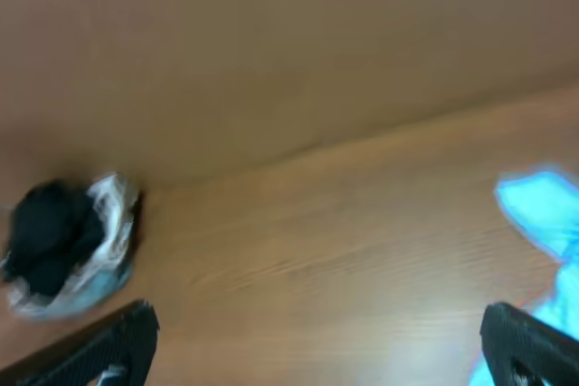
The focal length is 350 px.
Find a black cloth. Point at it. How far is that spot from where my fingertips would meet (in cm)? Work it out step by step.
Where the fingertips would meet: pixel (317, 319), depth ≈ 9.5 cm
Black cloth: pixel (56, 224), depth ≈ 69.4 cm
Ahead = object depth - fingertip depth = 69.4 - 9.5 = 59.9 cm
Right of the fingertips ≈ -52.8 cm
Down from the fingertips ≈ 3.2 cm
Straight-line distance = √(ahead² + right² + down²) = √(59.9² + (-52.8)² + 3.2²) = 79.9 cm
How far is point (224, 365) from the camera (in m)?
0.57
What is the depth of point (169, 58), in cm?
55.8
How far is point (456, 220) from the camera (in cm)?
57.2
